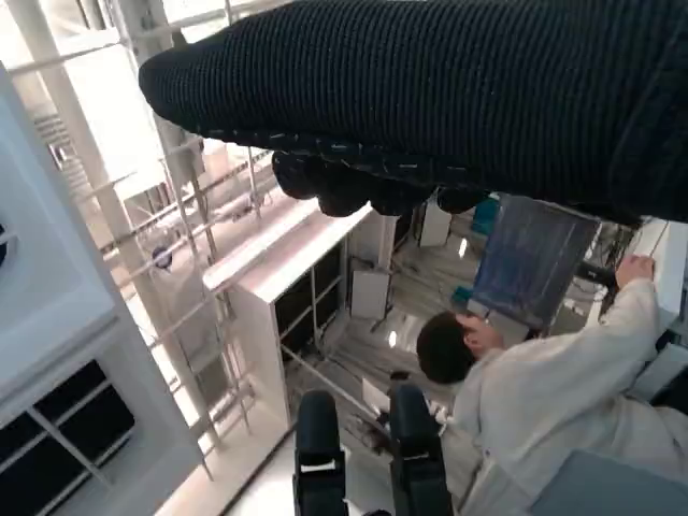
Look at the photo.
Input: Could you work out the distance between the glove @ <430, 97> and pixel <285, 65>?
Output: It's about 0.026 m.
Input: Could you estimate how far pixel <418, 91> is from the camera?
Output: Close to 0.065 m.
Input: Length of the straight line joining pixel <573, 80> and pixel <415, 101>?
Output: Looks like 0.021 m.
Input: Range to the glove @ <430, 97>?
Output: It's 0.065 m away.
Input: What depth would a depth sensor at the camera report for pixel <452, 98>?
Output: Maybe 0.063 m.
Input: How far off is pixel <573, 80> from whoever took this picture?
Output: The depth is 0.056 m.
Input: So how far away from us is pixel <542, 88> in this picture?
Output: Looks like 0.058 m.
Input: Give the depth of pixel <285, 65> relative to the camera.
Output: Its depth is about 0.073 m.
